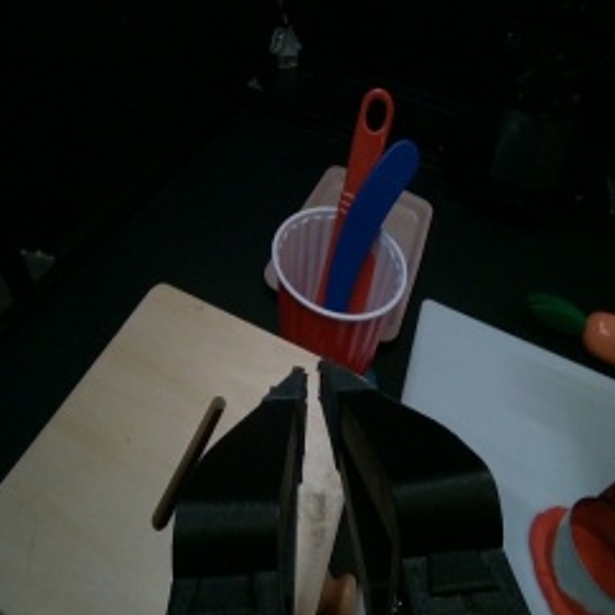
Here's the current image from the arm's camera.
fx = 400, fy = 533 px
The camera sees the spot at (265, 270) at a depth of 43.3cm.
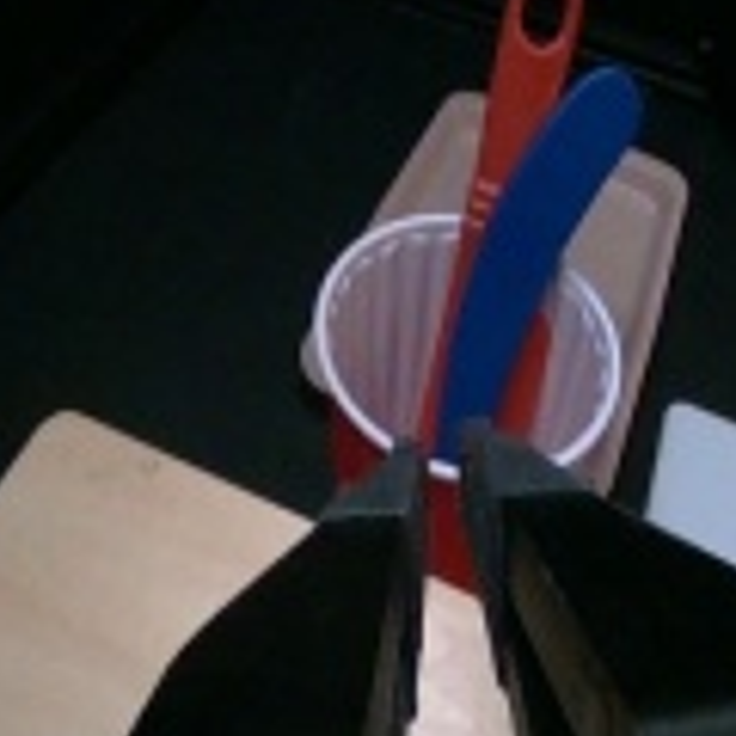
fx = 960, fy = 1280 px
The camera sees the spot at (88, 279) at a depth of 48.2cm.
